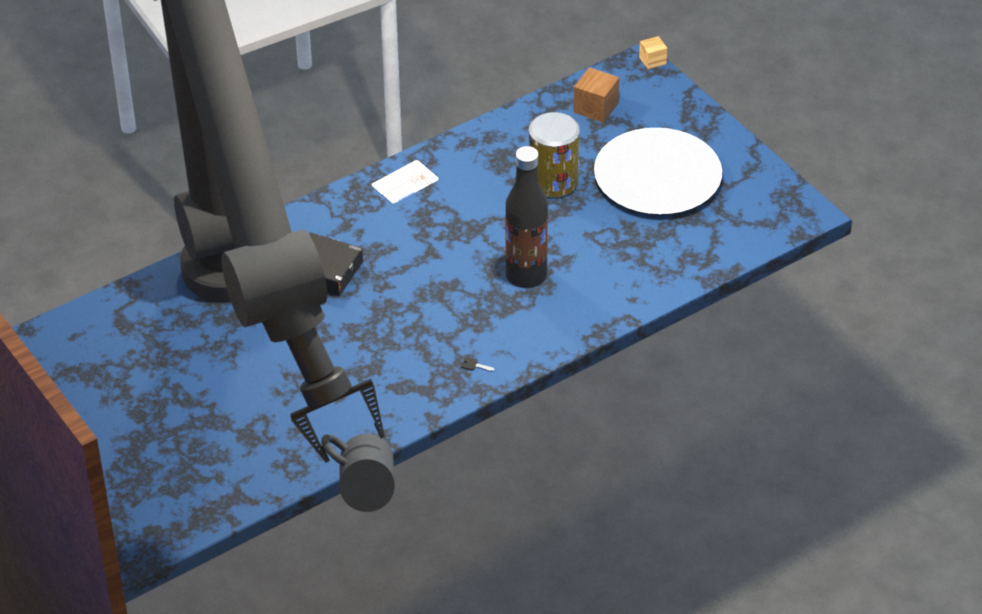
Out of the can at <556, 153> and the mug at <363, 470>, the one further from the camera is the can.
The bottle at <526, 224> and the mug at <363, 470> are 0.57 m apart.
Comparing pixel <261, 271> with the plate at <657, 170>, the nearer to the camera is pixel <261, 271>.
The distance between the lens and pixel <647, 507> is 4.26 m.
Relative to the camera, the bottle at <526, 224> sits at a depth of 3.58 m.
Of pixel <290, 221> and pixel <588, 377>, the one with the larger depth is pixel <588, 377>.
